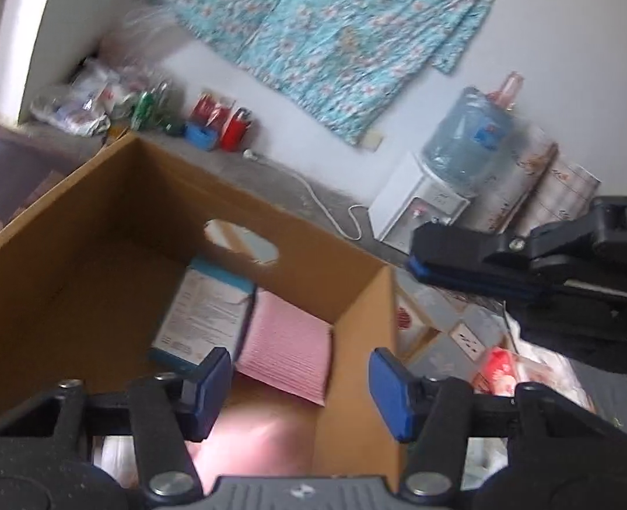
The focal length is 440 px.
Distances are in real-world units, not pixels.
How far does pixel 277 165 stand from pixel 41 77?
1.047 meters

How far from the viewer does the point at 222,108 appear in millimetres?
1699

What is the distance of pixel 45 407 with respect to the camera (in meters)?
0.078

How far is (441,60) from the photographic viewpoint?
159.3cm

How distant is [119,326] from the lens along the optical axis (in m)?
0.346

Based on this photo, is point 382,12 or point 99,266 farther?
point 382,12

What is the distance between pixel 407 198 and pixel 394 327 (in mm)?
1430

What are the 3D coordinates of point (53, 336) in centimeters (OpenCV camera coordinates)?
(-20.9, 6.6, 30.2)

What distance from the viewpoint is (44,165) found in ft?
1.694

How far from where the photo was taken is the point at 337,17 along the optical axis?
4.989ft

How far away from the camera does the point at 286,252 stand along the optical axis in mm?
428

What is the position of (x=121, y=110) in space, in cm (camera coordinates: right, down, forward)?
(-71.3, -53.8, 144.5)

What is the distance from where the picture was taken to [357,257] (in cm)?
42.3

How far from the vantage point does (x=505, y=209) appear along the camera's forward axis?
5.855 feet

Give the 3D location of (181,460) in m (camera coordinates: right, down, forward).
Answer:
(-0.023, 0.035, 0.067)

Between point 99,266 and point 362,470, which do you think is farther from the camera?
point 99,266

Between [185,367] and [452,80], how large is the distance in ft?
5.492

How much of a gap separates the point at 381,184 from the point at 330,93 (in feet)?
1.547

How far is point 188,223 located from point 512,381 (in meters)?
0.452

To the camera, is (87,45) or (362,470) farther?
(87,45)

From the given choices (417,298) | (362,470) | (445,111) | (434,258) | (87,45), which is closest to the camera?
(434,258)

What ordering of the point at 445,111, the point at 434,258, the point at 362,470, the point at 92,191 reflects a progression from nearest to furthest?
the point at 434,258 → the point at 362,470 → the point at 92,191 → the point at 445,111

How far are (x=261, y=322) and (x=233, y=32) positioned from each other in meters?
1.507
